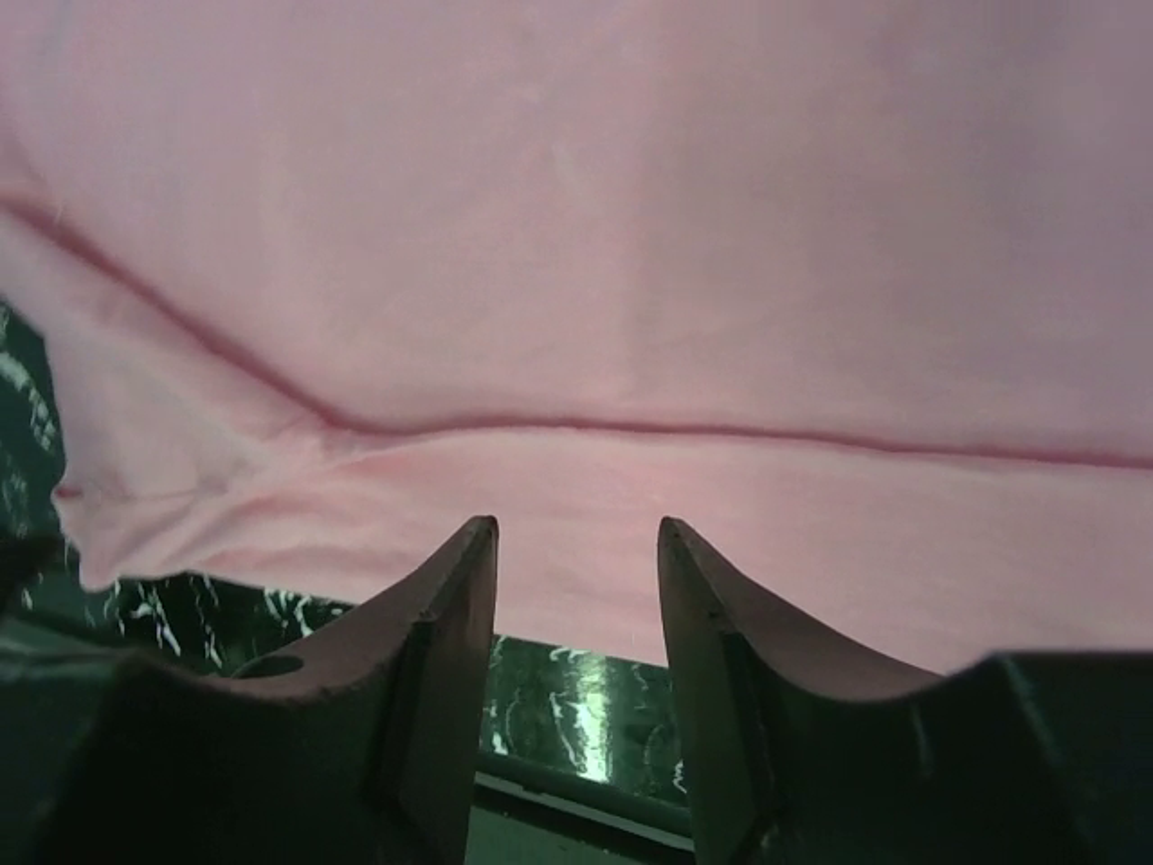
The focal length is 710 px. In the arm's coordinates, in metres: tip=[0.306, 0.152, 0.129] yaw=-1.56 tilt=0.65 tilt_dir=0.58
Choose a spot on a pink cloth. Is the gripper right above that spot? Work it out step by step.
Pink cloth: pixel (782, 274)
Spot straight below the gripper: (702, 393)
Error right in the picture: about 0.024 m
Error up in the picture: about 0.042 m
Picture right, in the arm's axes = (cos(yaw), sin(yaw)) = (cos(-1.56), sin(-1.56)) = (0.011, -1.000)
Picture up, in the arm's axes = (-sin(yaw), cos(yaw)) = (1.000, 0.011)
Move = error right * picture right + error up * picture up = 0.024 * (0.011, -1.000) + 0.042 * (1.000, 0.011) = (0.042, -0.024) m
New position = tip + move = (0.306, 0.152) + (0.042, -0.024) = (0.348, 0.128) m
Distance to move = sqrt(0.042^2 + (-0.024)^2) = 0.048 m
Lined up (within 0.02 m)? 0.048 >= 0.02, so no
